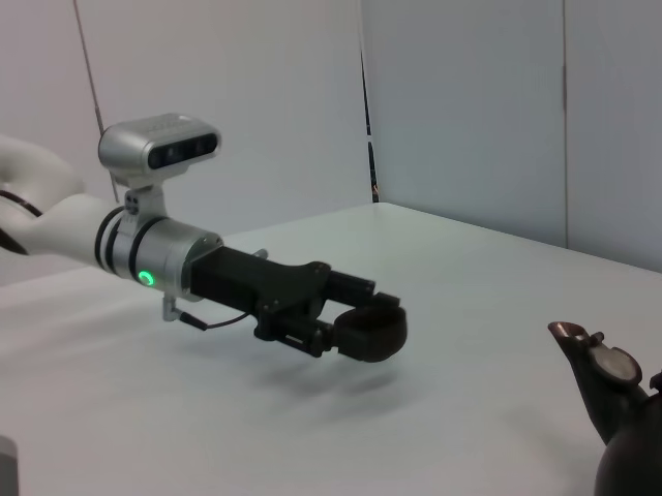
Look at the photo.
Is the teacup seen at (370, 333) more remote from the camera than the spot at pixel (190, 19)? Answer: no
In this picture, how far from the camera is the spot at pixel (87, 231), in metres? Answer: Estimated at 0.486 m.
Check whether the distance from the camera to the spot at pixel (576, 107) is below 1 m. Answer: yes
